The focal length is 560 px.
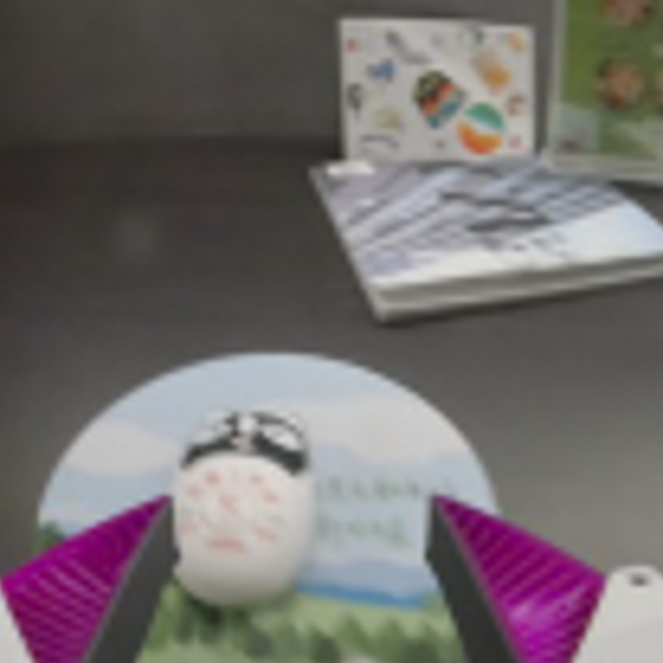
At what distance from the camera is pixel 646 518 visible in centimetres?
24.6

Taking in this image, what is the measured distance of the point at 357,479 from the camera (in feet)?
0.882

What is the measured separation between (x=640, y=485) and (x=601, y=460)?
2.8 centimetres

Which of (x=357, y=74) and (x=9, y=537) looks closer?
(x=9, y=537)

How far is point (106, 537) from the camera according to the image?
0.420 ft

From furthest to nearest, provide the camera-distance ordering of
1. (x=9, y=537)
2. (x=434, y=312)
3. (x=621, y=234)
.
(x=621, y=234) > (x=434, y=312) > (x=9, y=537)

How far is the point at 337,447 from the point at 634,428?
17.5cm

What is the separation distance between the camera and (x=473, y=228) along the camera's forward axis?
0.442 metres

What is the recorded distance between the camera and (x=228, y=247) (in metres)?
0.443

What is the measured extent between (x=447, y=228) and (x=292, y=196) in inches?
6.11

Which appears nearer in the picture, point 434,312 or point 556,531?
point 556,531

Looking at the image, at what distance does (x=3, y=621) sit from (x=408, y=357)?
11.34 inches

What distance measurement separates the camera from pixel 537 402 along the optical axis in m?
0.314

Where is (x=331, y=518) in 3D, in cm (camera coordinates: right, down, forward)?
(0.1, 8.7, 25.3)

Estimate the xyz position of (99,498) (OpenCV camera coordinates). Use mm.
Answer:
(-113, 85, 254)

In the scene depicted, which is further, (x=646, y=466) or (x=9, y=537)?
(x=646, y=466)

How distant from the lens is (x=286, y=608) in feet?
0.709

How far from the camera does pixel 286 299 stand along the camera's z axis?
1.285ft

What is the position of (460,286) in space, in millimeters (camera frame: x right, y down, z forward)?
(87, -30, 374)

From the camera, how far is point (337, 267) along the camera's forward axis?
0.423m

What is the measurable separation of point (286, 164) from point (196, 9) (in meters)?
0.209

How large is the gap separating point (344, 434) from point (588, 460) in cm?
13.5

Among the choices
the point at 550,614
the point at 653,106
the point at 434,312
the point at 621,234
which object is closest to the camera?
the point at 550,614
